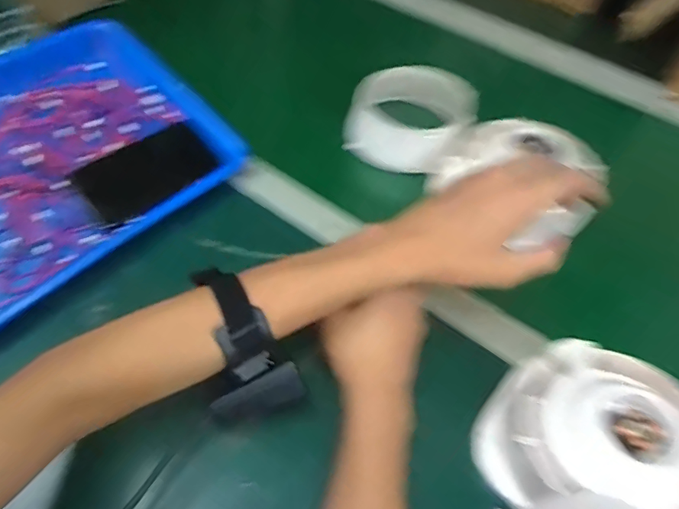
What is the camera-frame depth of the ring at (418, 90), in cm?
56.3
